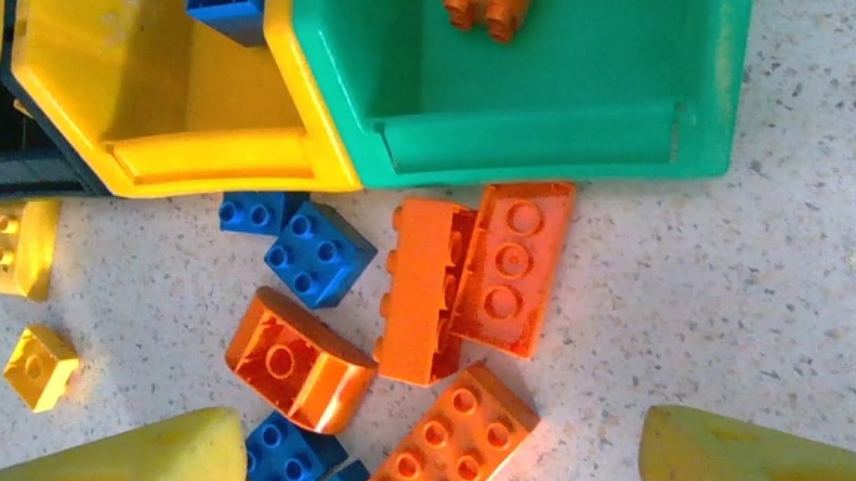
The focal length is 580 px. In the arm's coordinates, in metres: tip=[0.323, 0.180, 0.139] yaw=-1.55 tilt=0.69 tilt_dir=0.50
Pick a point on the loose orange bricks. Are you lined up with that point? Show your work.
Loose orange bricks: at (475, 267)
Where the gripper would land if lowered vertically: (563, 361)
Error right in the picture ≈ -0.029 m
Error up in the picture ≈ 0.035 m
Picture right, in the arm's axes = (cos(yaw), sin(yaw)) = (cos(-1.55), sin(-1.55)) = (0.021, -1.000)
Picture up, in the arm's axes = (-sin(yaw), cos(yaw)) = (1.000, 0.021)
Move = error right × picture right + error up × picture up = -0.029 × (0.021, -1.000) + 0.035 × (1.000, 0.021) = (0.034, 0.030) m
Goal = tip + move = (0.323, 0.180) + (0.034, 0.030) = (0.357, 0.210) m
Length of the move = √(0.034² + 0.030²) = 0.045 m
Lined up (within 0.02 m)? 0.045 ≥ 0.02, so no
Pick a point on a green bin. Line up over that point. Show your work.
Green bin: at (519, 141)
Where the gripper would land if lowered vertically: (563, 361)
Error right in the picture ≈ -0.005 m
Error up in the picture ≈ 0.071 m
Picture right, in the arm's axes = (cos(yaw), sin(yaw)) = (cos(-1.55), sin(-1.55)) = (0.021, -1.000)
Picture up, in the arm's axes = (-sin(yaw), cos(yaw)) = (1.000, 0.021)
Move = error right × picture right + error up × picture up = -0.005 × (0.021, -1.000) + 0.071 × (1.000, 0.021) = (0.071, 0.006) m
Goal = tip + move = (0.323, 0.180) + (0.071, 0.006) = (0.394, 0.186) m
Length of the move = √(0.071² + 0.006²) = 0.071 m
Already lined up (within 0.02 m)? 0.071 ≥ 0.02, so no
